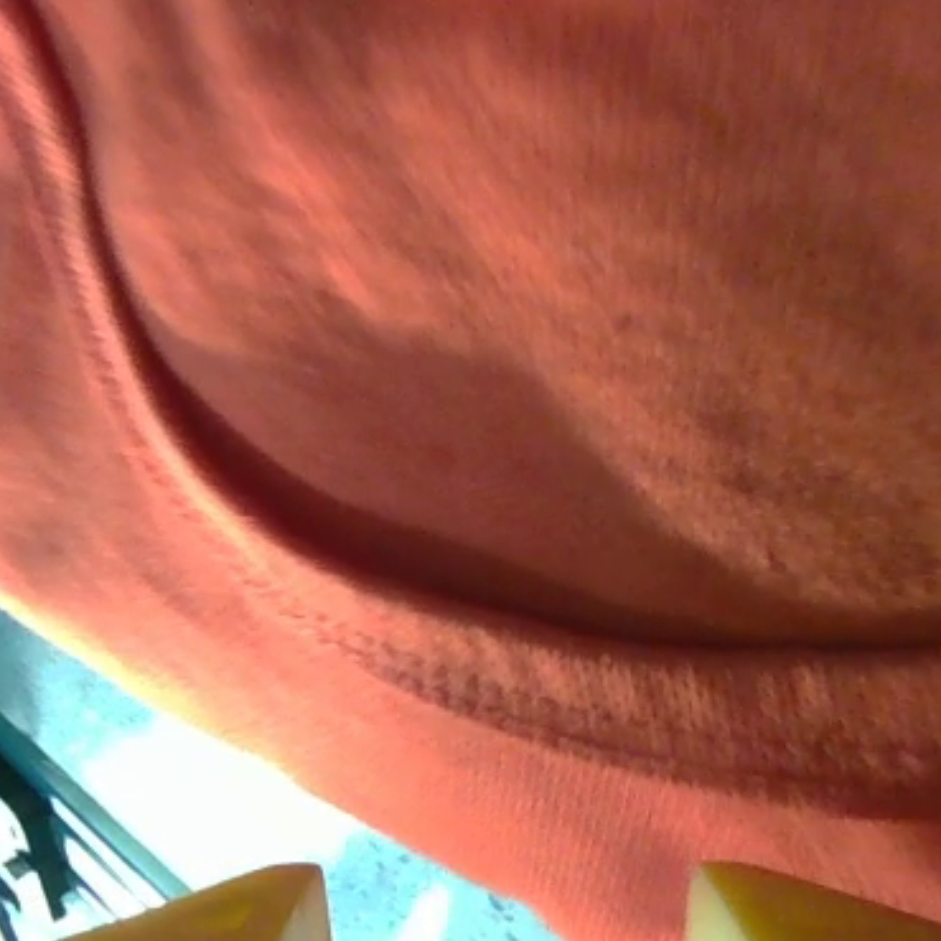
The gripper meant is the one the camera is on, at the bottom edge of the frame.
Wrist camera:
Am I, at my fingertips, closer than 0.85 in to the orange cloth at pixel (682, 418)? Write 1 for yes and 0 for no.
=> 0
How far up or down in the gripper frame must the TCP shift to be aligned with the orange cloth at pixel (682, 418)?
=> up 1.5 in
